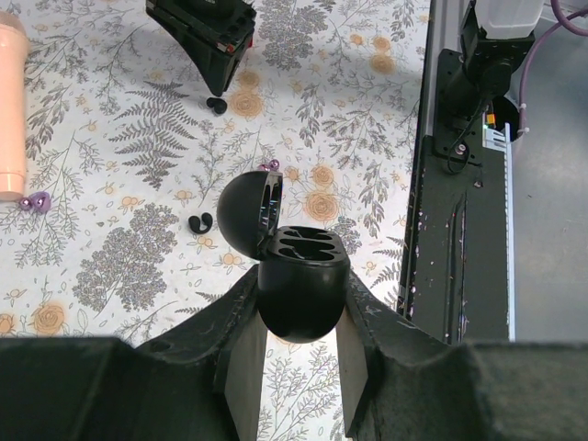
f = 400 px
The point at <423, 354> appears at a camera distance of 3.9cm.
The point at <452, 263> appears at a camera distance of 47.4cm.
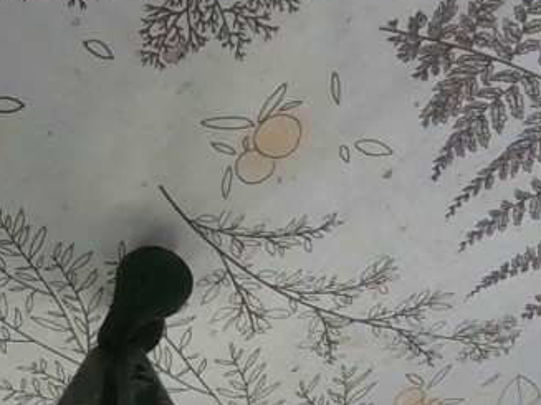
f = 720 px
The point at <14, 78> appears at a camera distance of 12.1cm.
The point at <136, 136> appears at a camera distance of 13.6cm.
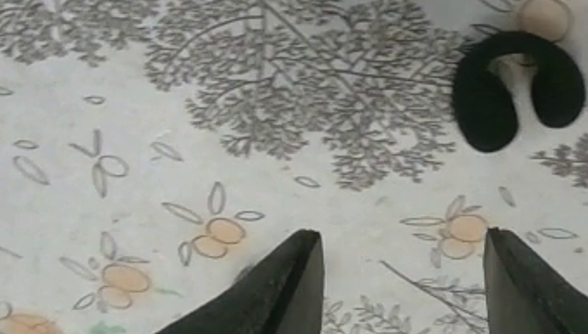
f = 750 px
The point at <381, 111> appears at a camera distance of 16.1cm.
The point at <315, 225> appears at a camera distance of 18.8cm.
